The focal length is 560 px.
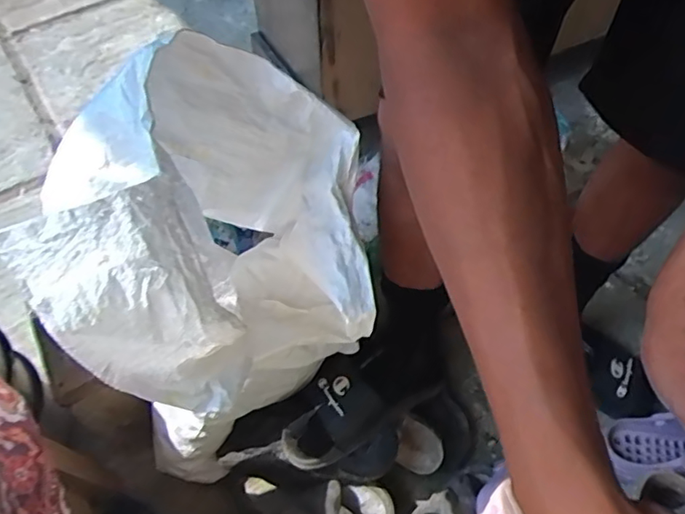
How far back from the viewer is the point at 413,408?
80.6cm

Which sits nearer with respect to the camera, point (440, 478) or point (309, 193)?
point (309, 193)

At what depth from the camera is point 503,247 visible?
25.9 centimetres

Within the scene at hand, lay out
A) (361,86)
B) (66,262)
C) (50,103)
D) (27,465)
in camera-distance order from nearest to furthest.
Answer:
(66,262), (27,465), (361,86), (50,103)

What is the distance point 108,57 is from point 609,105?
135.6 centimetres

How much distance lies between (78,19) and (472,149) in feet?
5.388

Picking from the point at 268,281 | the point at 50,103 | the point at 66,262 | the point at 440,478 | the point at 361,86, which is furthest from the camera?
the point at 50,103

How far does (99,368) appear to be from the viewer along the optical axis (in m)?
0.414

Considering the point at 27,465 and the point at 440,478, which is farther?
the point at 440,478

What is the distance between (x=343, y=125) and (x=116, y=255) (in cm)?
23.1

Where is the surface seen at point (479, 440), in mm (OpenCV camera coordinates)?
(212, 284, 857)

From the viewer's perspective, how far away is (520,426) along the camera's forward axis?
260 millimetres

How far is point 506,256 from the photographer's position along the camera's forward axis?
0.849ft

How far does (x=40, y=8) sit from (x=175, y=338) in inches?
61.99

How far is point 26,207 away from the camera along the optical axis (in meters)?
1.227

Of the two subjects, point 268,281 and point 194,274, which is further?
point 268,281

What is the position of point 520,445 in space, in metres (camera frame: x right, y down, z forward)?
(0.085, 0.089, 0.261)

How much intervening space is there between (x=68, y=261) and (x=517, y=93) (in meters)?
0.293

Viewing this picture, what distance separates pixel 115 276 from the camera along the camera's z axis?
0.379m

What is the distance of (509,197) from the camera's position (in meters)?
0.259

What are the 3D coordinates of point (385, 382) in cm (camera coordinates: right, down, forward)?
(6.0, 17.3, 76.9)

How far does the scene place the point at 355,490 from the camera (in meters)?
0.782

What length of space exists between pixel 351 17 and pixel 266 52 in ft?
1.042
